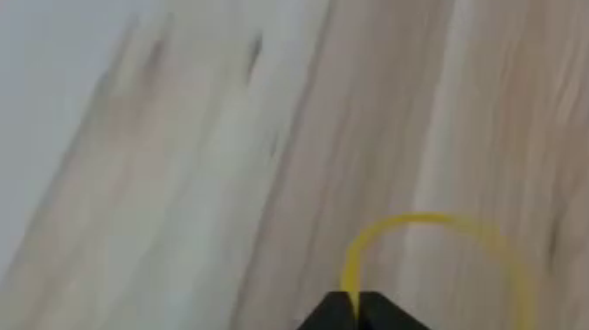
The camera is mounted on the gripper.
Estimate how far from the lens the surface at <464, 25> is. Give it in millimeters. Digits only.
161

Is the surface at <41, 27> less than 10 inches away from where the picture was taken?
yes

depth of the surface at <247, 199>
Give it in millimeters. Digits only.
137

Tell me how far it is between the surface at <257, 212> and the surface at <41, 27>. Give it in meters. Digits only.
0.086

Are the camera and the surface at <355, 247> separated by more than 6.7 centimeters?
yes

